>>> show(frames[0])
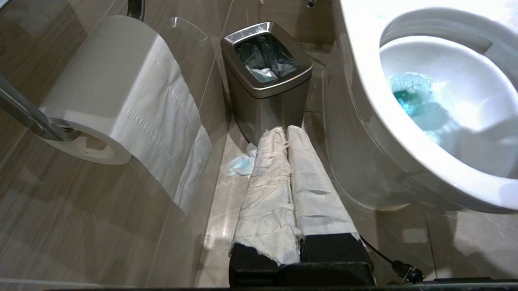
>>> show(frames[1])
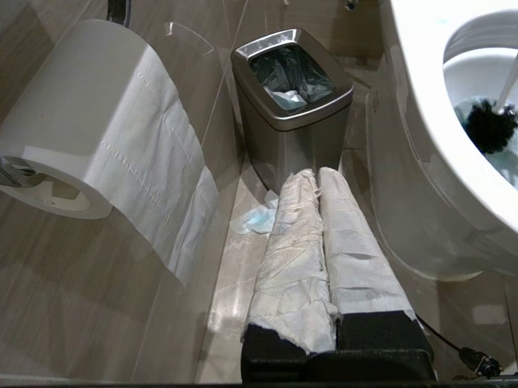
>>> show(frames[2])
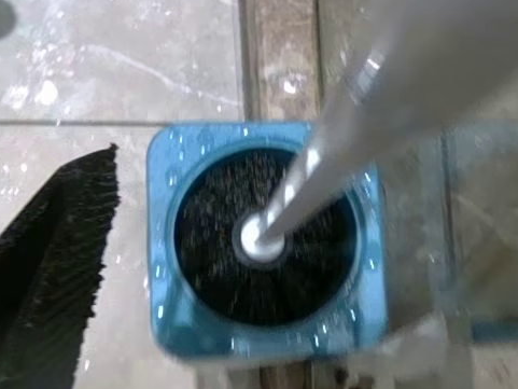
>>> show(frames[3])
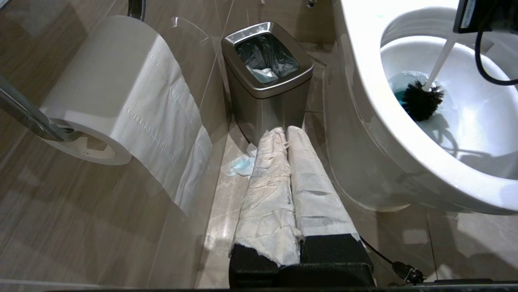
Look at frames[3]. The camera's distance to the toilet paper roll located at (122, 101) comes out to 18.4 cm.
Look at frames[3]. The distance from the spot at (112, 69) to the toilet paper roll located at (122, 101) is 2.6 cm.
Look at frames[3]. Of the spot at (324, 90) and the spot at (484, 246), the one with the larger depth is the spot at (324, 90).
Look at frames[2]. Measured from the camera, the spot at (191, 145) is 29.6 cm away.
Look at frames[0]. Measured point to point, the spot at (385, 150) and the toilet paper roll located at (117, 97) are 38.4 cm apart.
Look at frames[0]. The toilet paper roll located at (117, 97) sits 18.4 cm from the camera.
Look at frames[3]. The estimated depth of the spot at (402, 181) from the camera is 44.5 cm.
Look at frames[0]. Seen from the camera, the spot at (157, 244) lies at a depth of 46.3 cm.
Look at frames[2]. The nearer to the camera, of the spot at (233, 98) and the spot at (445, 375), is the spot at (445, 375).
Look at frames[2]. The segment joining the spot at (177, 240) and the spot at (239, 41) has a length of 24.2 cm.
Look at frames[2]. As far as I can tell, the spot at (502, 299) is 47.5 cm from the camera.
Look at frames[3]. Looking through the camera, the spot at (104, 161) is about 21.4 cm away.
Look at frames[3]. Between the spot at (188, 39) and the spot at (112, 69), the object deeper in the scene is the spot at (188, 39).
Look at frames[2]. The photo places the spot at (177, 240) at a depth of 28.9 cm.
